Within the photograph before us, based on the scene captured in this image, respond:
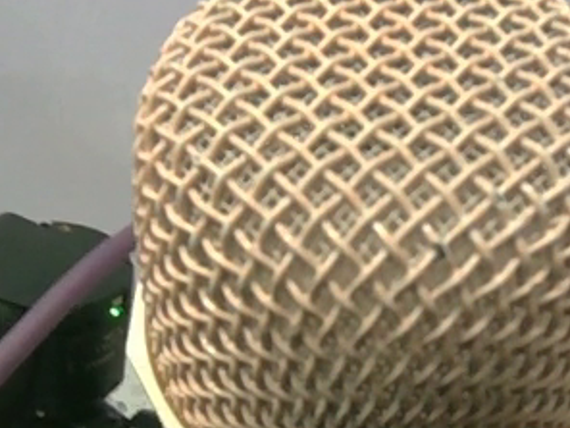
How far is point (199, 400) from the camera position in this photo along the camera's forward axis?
0.07 metres

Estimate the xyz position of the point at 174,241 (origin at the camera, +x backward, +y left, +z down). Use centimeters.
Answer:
(-6.9, 0.9, 0.2)

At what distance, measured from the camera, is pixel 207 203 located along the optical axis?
0.07 meters

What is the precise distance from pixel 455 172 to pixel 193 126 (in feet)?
0.07

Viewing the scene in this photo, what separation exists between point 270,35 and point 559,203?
0.089ft

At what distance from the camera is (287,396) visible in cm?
6.7

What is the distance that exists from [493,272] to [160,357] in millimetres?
33

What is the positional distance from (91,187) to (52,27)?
141 millimetres

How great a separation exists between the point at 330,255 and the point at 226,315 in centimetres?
1.1

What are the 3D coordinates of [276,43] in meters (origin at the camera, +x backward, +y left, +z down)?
(-0.069, 0.000, -0.014)

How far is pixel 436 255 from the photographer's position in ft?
0.20

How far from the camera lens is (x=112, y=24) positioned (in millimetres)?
712

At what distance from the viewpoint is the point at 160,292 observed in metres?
0.07

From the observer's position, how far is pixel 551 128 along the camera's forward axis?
63mm

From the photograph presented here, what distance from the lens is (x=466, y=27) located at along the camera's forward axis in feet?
0.23

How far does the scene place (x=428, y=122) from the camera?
62mm

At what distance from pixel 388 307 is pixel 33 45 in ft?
2.25

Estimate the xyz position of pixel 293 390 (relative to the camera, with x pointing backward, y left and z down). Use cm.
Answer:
(-6.7, -0.1, 1.4)
